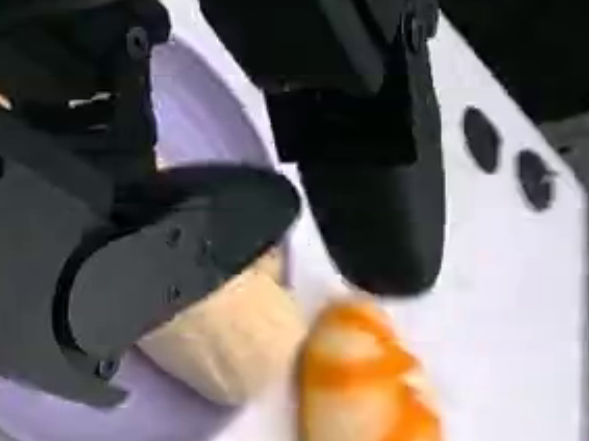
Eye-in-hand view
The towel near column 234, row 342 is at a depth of 364 mm.
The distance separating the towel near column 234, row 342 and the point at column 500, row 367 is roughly 313 mm.
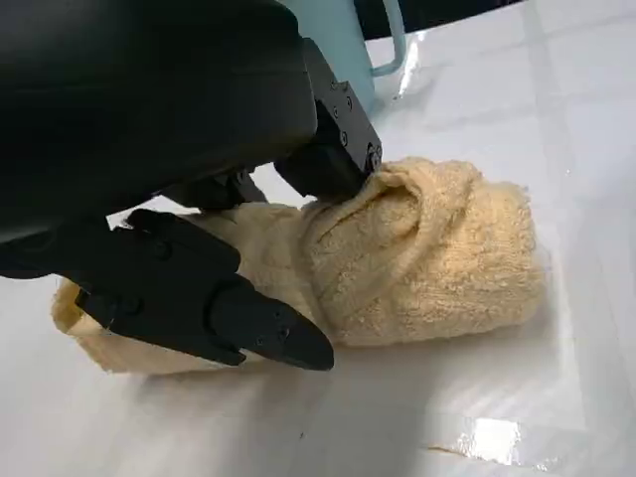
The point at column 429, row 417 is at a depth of 127 mm.
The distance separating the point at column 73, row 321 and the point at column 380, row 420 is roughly 134 mm.
